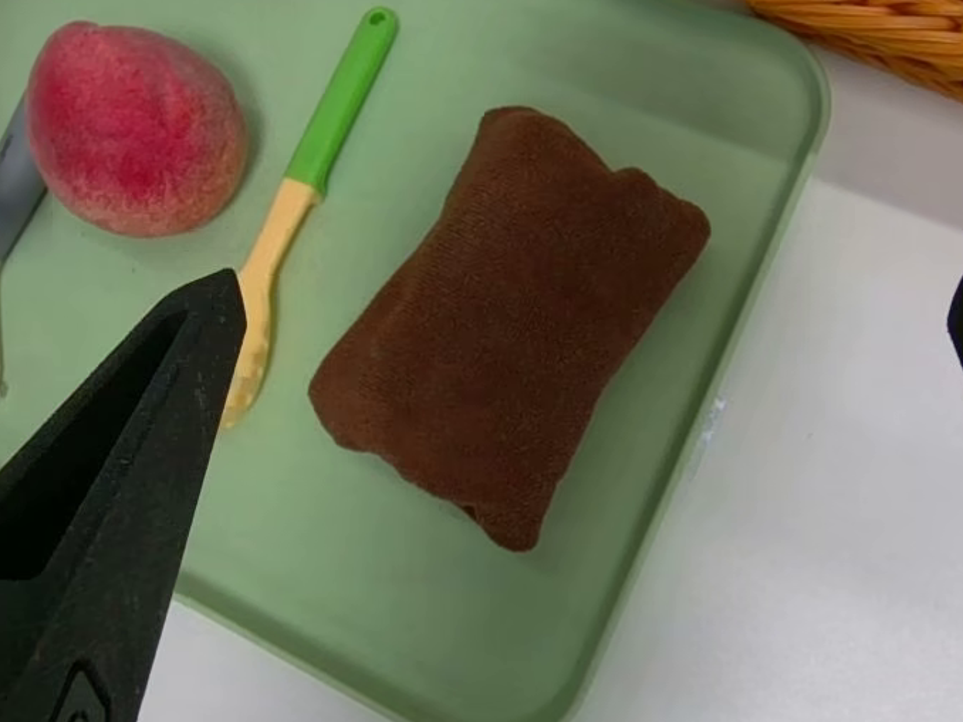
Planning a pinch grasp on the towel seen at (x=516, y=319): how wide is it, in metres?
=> 0.073 m
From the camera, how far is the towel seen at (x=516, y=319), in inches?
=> 10.5 in
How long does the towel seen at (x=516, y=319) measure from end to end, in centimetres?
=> 11.0 cm
